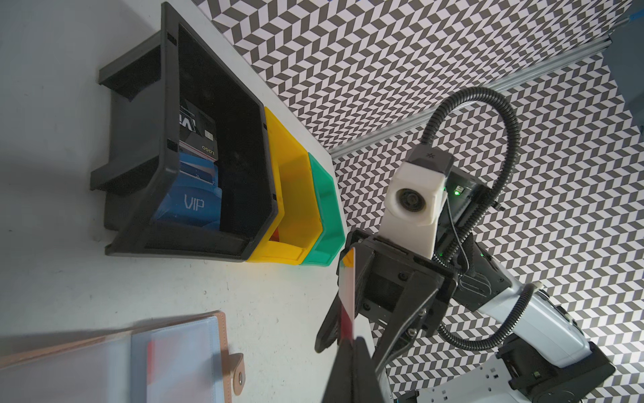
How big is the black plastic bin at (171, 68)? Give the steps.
True span ≈ 18.4 cm
Edges: (181, 255), (192, 29)
Span in pixels = √((192 − 181)² + (255 − 29)²) = 226 px
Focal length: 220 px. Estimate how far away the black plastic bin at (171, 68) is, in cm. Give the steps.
Distance = focal length × true span / span in pixels = 220 × 18.4 / 226 = 17.9 cm
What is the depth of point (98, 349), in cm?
14.5
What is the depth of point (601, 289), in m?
0.66
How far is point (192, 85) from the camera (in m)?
0.24
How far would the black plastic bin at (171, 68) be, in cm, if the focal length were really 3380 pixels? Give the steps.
Distance = focal length × true span / span in pixels = 3380 × 18.4 / 226 = 275.2 cm
